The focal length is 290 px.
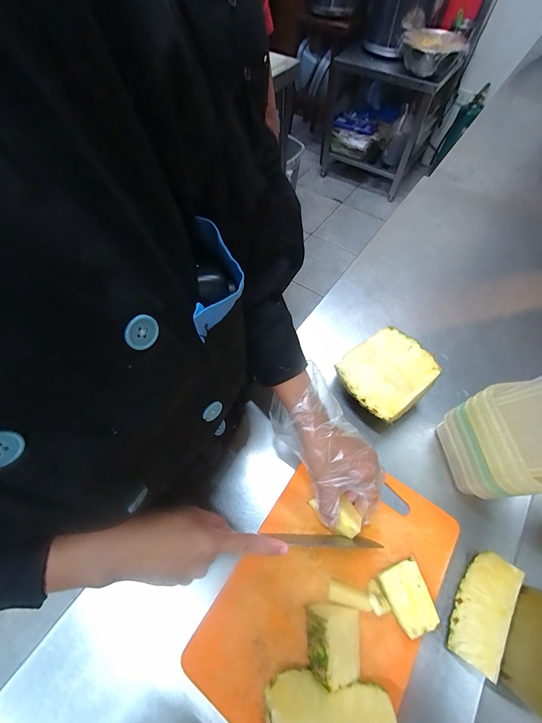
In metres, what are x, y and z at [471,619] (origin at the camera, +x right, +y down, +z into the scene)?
(0.206, 0.266, 0.303)

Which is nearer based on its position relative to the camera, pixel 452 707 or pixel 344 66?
pixel 452 707

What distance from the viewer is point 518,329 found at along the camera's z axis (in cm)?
49.4

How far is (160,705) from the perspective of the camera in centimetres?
29.5

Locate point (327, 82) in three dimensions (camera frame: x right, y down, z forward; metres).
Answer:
(0.353, -1.729, 1.824)

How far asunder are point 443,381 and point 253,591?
39.5cm

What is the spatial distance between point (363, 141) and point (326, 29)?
0.617 meters

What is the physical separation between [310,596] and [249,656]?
0.083 meters

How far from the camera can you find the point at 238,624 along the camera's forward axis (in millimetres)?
318

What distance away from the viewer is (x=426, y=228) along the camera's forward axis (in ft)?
2.084

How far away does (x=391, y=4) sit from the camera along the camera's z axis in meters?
1.415

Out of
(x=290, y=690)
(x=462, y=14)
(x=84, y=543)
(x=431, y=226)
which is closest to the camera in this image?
(x=84, y=543)

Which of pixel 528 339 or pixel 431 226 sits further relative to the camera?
pixel 431 226

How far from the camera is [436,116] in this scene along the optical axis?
1.844m

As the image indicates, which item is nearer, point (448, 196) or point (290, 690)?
point (290, 690)

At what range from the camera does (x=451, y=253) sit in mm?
596

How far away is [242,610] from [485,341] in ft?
1.713

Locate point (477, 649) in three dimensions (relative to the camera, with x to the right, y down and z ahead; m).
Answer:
(0.198, 0.275, 0.282)

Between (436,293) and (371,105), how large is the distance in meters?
1.896

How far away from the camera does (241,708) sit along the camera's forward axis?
0.288 metres

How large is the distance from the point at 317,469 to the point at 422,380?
0.189 meters

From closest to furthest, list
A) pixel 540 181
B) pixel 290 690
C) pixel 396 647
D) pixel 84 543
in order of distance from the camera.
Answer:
pixel 84 543
pixel 290 690
pixel 396 647
pixel 540 181

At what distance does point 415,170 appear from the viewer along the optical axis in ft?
6.583
